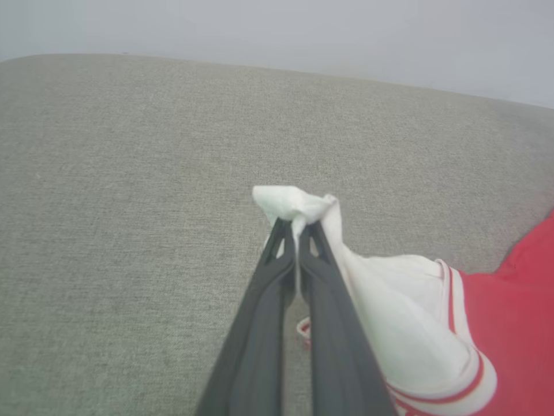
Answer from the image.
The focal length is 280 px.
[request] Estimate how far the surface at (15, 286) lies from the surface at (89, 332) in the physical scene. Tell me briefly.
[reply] 2.3 in
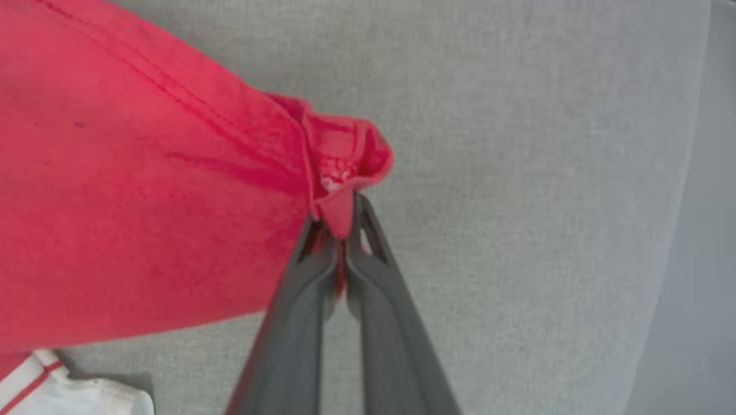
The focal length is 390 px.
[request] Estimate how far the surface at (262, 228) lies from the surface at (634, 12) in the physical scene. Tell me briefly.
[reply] 10.9 in
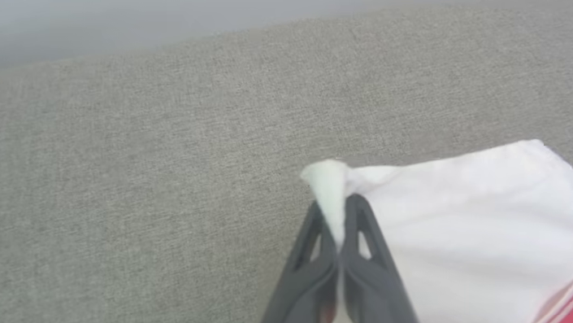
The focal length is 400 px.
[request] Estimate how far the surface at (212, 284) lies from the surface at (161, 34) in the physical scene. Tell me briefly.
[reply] 13.9 in
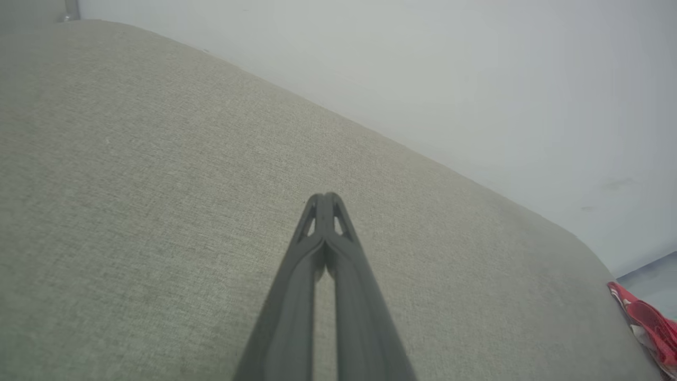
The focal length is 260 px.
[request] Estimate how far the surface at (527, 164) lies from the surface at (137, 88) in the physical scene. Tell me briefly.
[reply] 32.6 in
